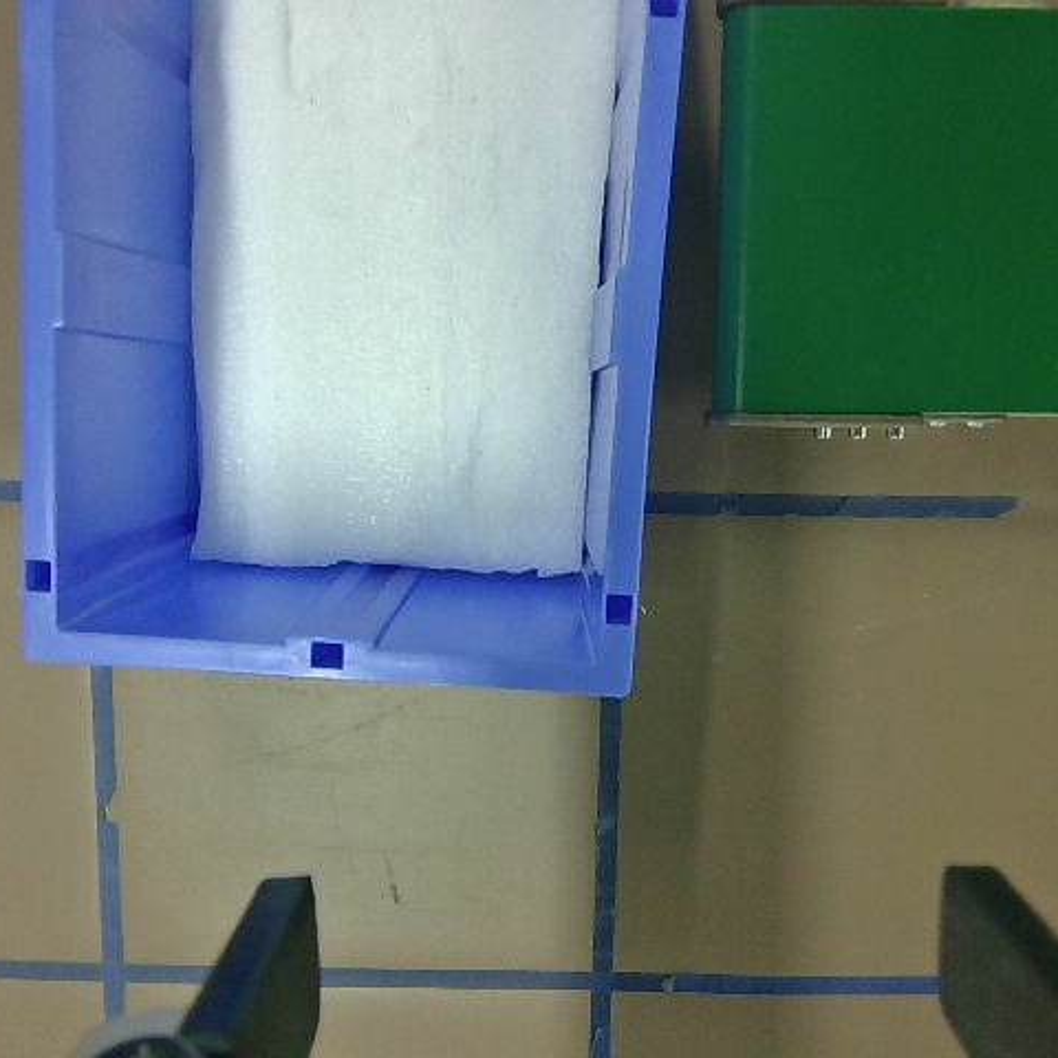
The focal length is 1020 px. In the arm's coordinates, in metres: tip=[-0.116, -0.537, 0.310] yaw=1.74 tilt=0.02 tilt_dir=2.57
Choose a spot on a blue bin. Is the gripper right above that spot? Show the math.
Blue bin: at (117, 594)
Spot straight below the gripper: (575, 645)
Gap right in the image ≈ -0.166 m
Gap up in the image ≈ 0.017 m
Image right, in the arm's axes = (cos(yaw), sin(yaw)) = (cos(1.74), sin(1.74)) = (-0.168, 0.986)
Image up, in the arm's axes = (-sin(yaw), cos(yaw)) = (-0.986, -0.168)
Move = gap right * image right + gap up * image up = -0.166 * (-0.168, 0.986) + 0.017 * (-0.986, -0.168) = (0.011, -0.167) m
Target = tip + move = (-0.116, -0.537) + (0.011, -0.167) = (-0.105, -0.704) m
Distance to move = sqrt(0.011^2 + (-0.167)^2) = 0.167 m
Lined up (within 0.02 m)? 0.167 >= 0.02, so no
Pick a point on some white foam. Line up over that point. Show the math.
White foam: at (400, 155)
Spot straight below the gripper: (575, 645)
Gap right in the image ≈ -0.065 m
Gap up in the image ≈ 0.187 m
Image right, in the arm's axes = (cos(yaw), sin(yaw)) = (cos(1.74), sin(1.74)) = (-0.168, 0.986)
Image up, in the arm's axes = (-sin(yaw), cos(yaw)) = (-0.986, -0.168)
Move = gap right * image right + gap up * image up = -0.065 * (-0.168, 0.986) + 0.187 * (-0.986, -0.168) = (-0.173, -0.096) m
Target = tip + move = (-0.116, -0.537) + (-0.173, -0.096) = (-0.289, -0.633) m
Distance to move = sqrt((-0.173)^2 + (-0.096)^2) = 0.198 m
Lined up already (within 0.02 m)? 0.198 >= 0.02, so no
